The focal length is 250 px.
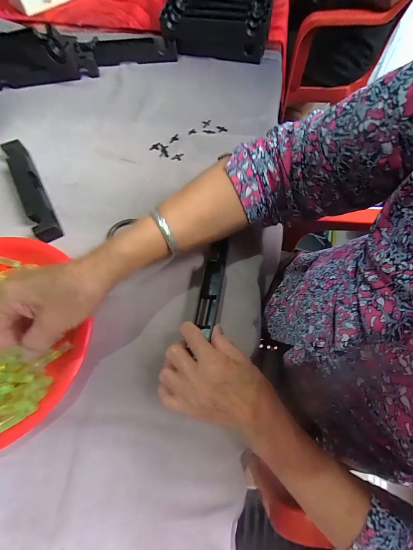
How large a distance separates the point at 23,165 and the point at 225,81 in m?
0.412

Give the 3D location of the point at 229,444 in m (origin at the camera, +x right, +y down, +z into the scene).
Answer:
(0.026, 0.187, 0.249)

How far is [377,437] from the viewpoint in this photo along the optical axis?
229 millimetres

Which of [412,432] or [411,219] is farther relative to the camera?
[411,219]

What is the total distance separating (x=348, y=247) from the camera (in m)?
0.352

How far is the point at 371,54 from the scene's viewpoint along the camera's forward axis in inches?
30.50

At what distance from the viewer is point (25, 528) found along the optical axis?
240 millimetres

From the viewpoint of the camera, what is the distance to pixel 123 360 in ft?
0.983

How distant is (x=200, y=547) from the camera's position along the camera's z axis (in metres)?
0.210

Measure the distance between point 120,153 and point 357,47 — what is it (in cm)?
77.8

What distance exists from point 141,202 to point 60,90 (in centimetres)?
31.8

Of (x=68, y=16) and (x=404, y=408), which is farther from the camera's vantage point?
(x=68, y=16)

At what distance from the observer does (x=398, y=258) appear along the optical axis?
20.8 cm

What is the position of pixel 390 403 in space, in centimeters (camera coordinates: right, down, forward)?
(16.0, 11.3, 18.7)

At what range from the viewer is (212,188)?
0.265 m

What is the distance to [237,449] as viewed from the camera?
24.8 cm

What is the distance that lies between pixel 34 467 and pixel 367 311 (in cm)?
37.9

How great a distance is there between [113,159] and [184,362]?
37.4cm

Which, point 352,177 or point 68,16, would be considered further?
point 68,16

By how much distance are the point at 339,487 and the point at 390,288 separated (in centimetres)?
18.6

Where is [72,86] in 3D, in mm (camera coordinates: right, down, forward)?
(-245, -348, 555)

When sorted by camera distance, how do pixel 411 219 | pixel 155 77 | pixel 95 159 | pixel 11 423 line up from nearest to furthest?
pixel 411 219
pixel 11 423
pixel 95 159
pixel 155 77

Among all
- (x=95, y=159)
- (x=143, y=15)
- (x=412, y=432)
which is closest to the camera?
(x=412, y=432)
